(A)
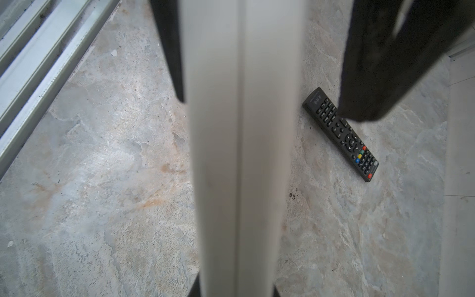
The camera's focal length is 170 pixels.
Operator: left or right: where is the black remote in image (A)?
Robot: Right.
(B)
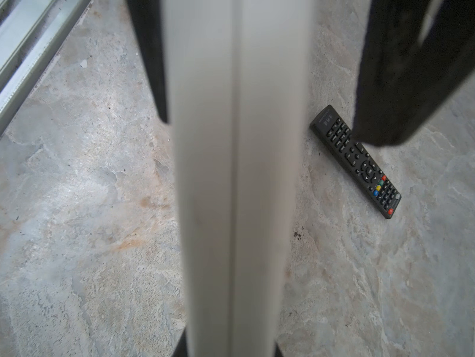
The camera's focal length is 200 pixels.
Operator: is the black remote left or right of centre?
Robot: Right.
